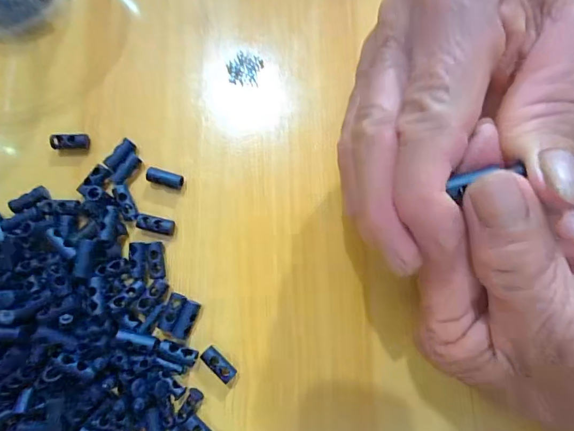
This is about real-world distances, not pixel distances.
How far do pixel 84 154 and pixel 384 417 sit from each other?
202 millimetres

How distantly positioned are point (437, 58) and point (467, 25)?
0.039ft

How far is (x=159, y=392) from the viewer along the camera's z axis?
7.04 inches

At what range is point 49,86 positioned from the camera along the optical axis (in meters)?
0.22

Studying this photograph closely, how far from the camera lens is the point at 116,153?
0.20 m

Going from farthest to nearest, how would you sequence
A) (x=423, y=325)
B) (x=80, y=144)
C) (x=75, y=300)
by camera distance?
(x=80, y=144) > (x=75, y=300) > (x=423, y=325)

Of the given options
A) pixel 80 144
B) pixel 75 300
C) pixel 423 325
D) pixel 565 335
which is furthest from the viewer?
pixel 80 144

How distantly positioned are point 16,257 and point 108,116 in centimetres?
8.6

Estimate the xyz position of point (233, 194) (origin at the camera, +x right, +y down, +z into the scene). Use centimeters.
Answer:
(-2.8, -1.1, 20.5)

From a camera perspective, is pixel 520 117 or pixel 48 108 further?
pixel 48 108

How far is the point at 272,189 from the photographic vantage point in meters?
0.20

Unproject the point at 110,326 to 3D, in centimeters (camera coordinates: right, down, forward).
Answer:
(-8.3, 5.2, 18.1)

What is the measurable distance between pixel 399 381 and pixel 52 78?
0.25 metres

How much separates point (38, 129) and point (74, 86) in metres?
0.03

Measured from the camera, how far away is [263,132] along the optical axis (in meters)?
0.21

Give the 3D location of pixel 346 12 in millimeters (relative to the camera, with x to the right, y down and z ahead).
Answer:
(35, -119, 226)

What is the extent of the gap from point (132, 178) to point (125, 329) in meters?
0.08

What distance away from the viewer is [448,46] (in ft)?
0.37

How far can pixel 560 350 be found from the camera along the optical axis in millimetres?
109

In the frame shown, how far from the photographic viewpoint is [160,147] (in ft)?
0.69

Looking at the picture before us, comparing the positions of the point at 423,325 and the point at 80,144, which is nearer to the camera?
the point at 423,325

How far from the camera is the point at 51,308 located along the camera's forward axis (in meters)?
0.18
